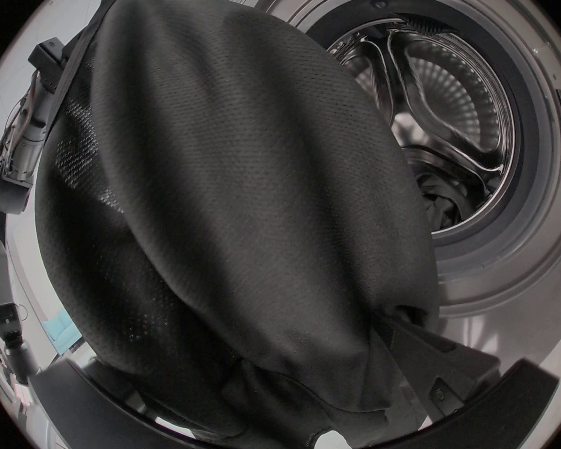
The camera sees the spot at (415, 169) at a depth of 32.1 cm.
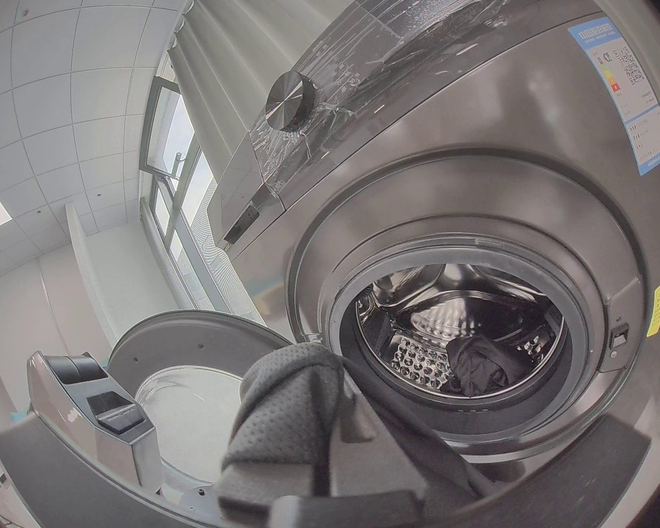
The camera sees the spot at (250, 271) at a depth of 33.8 cm.
